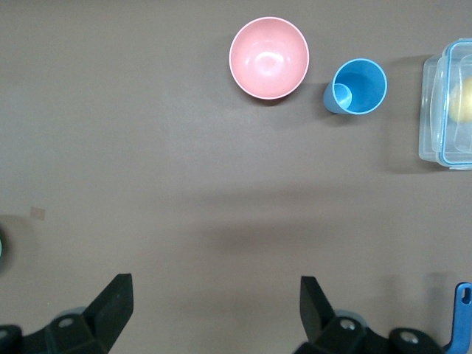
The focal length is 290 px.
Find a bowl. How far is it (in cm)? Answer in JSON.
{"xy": [269, 54], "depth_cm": 52.0}
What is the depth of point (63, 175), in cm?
56.6
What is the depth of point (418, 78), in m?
0.531
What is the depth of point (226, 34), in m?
0.531
